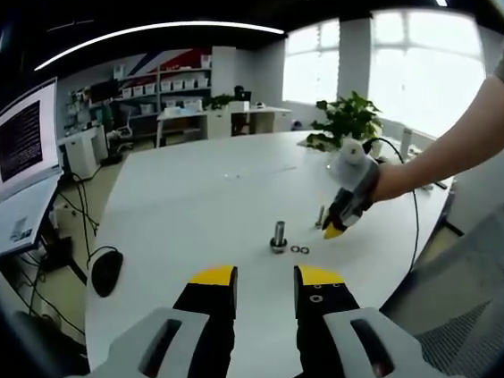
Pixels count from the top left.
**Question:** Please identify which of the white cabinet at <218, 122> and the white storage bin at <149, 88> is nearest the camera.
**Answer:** The white cabinet.

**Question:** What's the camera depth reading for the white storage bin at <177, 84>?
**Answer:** Approximately 4187mm.

